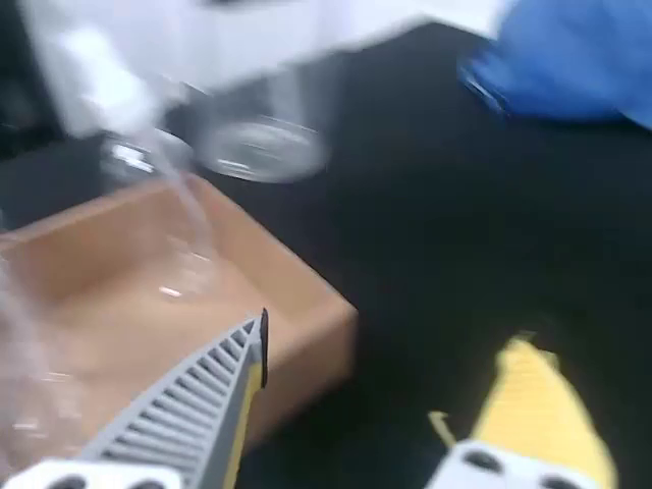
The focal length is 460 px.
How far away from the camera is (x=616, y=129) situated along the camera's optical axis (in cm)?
42.3

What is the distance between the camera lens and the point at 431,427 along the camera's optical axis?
218mm

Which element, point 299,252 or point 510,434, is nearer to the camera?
point 510,434

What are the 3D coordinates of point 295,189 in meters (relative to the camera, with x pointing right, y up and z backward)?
(-0.014, 0.040, -0.376)

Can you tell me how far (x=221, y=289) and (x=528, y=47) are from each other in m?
0.344

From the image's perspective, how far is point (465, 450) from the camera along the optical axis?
3.00 inches

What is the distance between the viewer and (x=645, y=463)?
0.202 m

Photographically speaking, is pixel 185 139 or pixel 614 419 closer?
pixel 614 419

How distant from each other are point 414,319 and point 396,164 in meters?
0.171

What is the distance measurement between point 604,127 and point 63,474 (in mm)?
488

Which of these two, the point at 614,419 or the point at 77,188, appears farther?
the point at 77,188

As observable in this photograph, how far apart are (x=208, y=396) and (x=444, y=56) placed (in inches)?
22.89

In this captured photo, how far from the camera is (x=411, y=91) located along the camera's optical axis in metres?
0.506

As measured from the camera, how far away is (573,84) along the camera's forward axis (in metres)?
0.407

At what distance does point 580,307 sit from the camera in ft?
0.888

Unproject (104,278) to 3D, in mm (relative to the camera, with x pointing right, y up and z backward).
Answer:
(-128, -25, -285)

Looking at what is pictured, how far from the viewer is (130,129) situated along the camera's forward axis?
0.230 meters

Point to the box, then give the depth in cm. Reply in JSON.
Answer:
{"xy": [305, 307], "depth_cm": 23.8}
